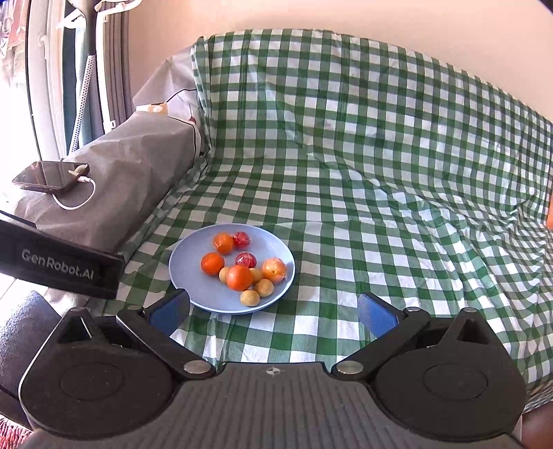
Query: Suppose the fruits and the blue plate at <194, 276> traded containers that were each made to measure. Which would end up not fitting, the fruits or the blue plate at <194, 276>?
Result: the blue plate
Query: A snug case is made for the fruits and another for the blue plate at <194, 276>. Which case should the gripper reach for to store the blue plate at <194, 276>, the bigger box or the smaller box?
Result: the bigger box
